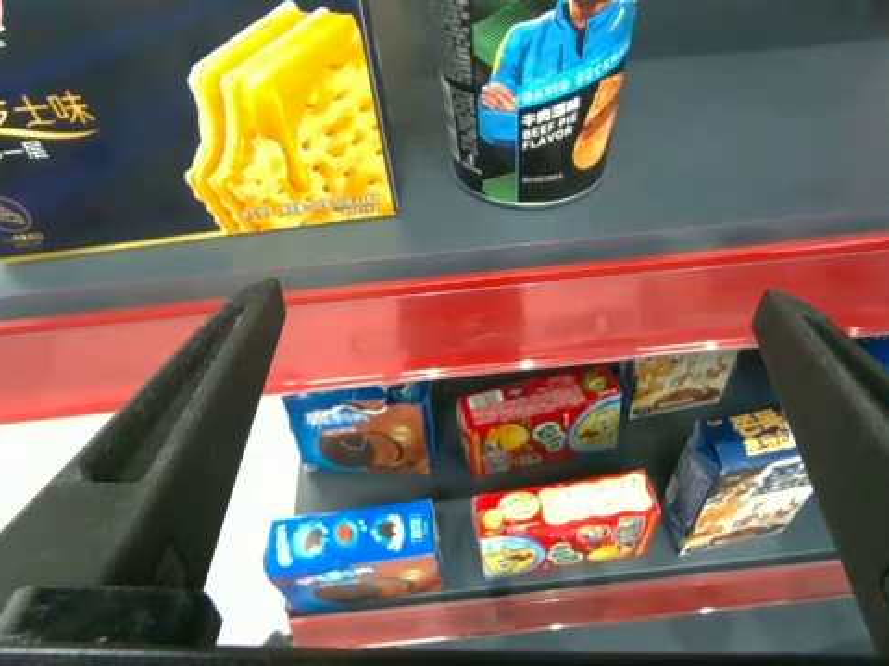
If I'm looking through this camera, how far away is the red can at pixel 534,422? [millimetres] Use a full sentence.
Looking through the camera, the red can at pixel 534,422 is about 603mm away.

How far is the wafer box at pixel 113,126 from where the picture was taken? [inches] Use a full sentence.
The wafer box at pixel 113,126 lies at roughly 9in from the camera.

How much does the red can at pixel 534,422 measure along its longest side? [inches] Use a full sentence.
A ruler laid along the red can at pixel 534,422 would read about 6in.

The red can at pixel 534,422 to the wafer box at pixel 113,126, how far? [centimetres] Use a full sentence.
In the real scene, the red can at pixel 534,422 and the wafer box at pixel 113,126 are separated by 46cm, point to point.

